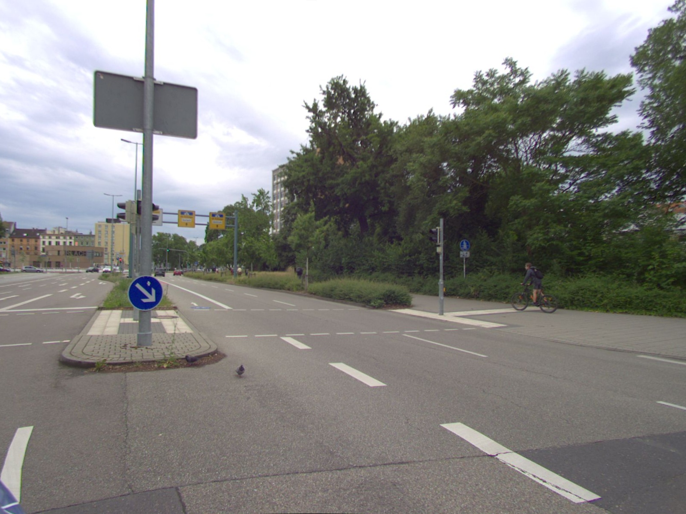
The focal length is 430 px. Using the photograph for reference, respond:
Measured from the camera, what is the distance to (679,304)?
607 inches

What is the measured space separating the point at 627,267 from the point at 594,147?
884 centimetres

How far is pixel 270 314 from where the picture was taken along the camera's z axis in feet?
48.2

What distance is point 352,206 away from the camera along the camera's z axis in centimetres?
3964

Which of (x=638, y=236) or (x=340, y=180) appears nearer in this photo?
(x=638, y=236)

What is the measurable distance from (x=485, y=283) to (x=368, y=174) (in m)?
15.0

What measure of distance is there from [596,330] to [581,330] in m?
0.41

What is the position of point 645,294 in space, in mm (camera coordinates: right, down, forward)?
(10717, 1273, 15984)

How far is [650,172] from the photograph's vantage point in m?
21.4

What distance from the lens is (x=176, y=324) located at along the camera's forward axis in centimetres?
1080

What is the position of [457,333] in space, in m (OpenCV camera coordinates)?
(3.08, 2.00, 11.78)

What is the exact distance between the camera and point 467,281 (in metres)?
23.0

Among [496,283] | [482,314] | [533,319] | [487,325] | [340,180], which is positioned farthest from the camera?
[340,180]

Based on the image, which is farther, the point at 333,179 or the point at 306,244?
the point at 333,179

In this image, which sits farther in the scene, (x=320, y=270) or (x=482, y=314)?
(x=320, y=270)

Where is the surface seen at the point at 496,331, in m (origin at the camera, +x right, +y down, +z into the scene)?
(4.27, 2.02, 12.28)

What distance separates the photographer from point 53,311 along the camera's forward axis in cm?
1346

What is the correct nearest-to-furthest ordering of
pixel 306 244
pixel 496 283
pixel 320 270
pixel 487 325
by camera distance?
1. pixel 487 325
2. pixel 496 283
3. pixel 306 244
4. pixel 320 270

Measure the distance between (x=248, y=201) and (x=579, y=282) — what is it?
65.0m

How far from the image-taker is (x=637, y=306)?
16.1 metres

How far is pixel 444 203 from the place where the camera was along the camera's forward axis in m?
24.0

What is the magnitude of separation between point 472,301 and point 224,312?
12588mm

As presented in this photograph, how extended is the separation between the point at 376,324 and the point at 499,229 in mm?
17988
